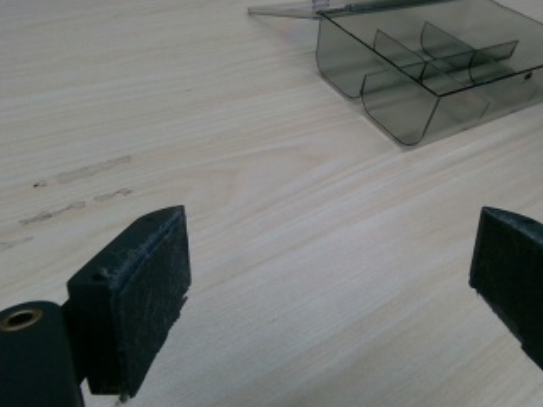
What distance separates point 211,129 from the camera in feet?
0.81

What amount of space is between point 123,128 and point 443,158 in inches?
8.33

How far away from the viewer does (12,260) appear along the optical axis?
0.579 feet

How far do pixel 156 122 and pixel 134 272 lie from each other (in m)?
0.20

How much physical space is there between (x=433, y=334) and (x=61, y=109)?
0.26 m

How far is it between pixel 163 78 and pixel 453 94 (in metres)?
0.20

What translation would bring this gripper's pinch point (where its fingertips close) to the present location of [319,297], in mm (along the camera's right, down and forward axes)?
(5, 36, 58)

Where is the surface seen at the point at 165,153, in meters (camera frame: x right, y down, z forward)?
(-0.064, -0.030, 0.229)

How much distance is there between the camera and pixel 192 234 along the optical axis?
0.19 meters

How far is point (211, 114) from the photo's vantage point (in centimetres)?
25.7

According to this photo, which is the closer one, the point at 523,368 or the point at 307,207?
the point at 523,368

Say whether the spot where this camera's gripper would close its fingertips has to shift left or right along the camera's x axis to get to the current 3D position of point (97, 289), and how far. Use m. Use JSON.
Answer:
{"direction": "left", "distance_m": 0.047}

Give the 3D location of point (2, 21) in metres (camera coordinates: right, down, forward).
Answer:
(-0.225, -0.153, 0.325)

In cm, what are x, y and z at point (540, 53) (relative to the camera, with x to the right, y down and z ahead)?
(23.4, -13.1, 30.2)

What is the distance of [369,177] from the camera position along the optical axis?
0.22 metres

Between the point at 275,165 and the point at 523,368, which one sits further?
the point at 275,165

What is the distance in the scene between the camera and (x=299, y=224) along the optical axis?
0.648 ft

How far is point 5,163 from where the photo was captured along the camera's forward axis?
217 mm

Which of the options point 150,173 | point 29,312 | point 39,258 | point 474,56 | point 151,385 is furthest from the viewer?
point 474,56

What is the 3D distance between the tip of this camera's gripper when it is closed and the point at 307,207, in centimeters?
9.3

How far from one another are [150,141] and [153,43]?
0.13m

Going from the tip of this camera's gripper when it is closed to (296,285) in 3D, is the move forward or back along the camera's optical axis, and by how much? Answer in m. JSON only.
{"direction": "forward", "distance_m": 0.061}

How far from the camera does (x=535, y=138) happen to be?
261 mm

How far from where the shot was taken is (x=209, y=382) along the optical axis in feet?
0.47

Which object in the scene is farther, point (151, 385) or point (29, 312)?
point (151, 385)

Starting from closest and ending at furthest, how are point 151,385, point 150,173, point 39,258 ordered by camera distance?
point 151,385 < point 39,258 < point 150,173

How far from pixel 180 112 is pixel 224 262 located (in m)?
0.12
